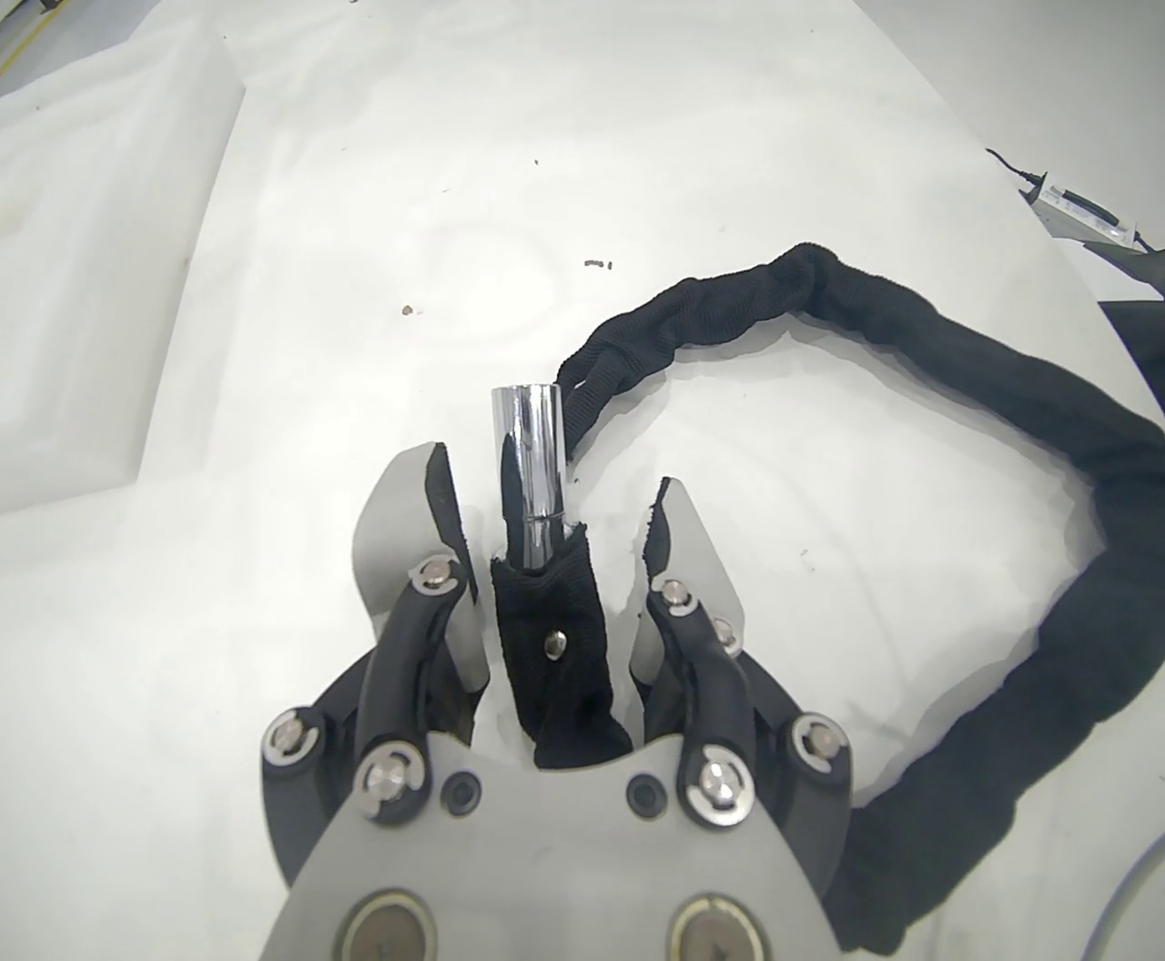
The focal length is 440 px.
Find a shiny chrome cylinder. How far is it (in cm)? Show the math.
Position in the image: (530, 456)
Edges: (525, 385), (541, 568)
Apparent span = sqrt((541 - 525)^2 + (568 - 385)^2) = 184 px
Real span: about 4.7 cm
Depth = focal length * real span / apparent span = 440 * 4.7 / 184 = 11.2 cm
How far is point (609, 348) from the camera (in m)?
0.14
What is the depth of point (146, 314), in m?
0.18
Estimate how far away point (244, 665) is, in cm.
13.2
